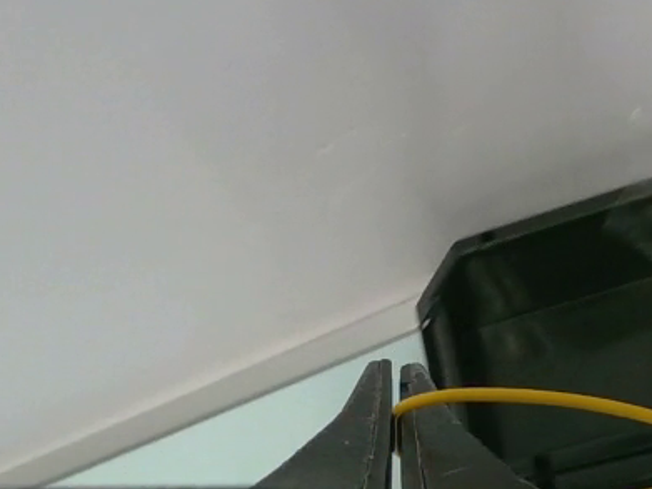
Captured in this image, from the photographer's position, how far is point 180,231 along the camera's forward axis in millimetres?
336

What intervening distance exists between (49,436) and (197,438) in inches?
4.71

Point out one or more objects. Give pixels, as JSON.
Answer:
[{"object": "thin yellow-orange cable", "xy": [596, 404]}]

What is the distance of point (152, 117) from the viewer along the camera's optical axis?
282 mm

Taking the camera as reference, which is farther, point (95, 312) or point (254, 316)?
point (254, 316)

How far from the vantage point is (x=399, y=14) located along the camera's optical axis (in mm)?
262

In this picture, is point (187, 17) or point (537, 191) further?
point (537, 191)

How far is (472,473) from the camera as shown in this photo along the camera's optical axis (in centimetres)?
8.1

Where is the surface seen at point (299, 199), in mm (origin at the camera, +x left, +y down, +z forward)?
(12, -22, 332)

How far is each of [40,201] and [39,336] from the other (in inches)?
4.31

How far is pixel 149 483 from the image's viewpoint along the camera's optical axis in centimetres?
42.7

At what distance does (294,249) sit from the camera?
0.361m

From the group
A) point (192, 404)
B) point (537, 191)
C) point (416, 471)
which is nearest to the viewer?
point (416, 471)

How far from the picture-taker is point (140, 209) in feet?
1.048

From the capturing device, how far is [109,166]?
0.297 metres

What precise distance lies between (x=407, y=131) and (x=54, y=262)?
18.5 centimetres

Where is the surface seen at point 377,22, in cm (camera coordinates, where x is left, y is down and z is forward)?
(-2.1, -8.7, 26.3)

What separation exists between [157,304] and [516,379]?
0.670ft
